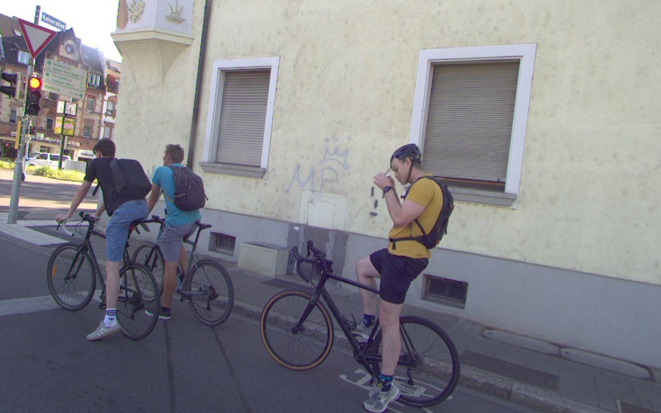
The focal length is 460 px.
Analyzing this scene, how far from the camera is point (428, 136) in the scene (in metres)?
6.96

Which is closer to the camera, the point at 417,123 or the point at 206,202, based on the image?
the point at 206,202

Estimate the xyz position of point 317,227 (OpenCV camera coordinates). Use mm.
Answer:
(-230, 325, 7590)

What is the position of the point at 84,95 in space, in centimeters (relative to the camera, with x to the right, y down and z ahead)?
(-582, -253, 1050)

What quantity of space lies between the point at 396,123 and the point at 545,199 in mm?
2257

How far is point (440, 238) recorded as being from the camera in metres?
3.57

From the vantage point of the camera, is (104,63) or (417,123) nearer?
(417,123)

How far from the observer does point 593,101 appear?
595 centimetres

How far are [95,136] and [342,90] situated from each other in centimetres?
6542

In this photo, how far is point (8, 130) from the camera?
173ft

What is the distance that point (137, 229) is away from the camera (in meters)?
4.27

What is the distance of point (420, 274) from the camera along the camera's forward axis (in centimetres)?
361

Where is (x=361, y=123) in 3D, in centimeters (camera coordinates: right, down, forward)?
(47, -125, 728)

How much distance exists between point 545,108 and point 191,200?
15.1ft

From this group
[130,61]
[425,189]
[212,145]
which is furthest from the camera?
[130,61]

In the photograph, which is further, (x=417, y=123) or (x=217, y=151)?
(x=217, y=151)

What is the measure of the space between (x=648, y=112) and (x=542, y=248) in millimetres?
1921

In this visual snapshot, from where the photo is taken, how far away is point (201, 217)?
5.15 m

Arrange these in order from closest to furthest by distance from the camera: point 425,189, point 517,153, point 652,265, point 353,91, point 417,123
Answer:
point 425,189, point 652,265, point 517,153, point 417,123, point 353,91

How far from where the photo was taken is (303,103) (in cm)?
776

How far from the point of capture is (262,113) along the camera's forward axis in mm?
8337

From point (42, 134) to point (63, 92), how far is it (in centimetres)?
5339

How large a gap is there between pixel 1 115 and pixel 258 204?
58567 mm
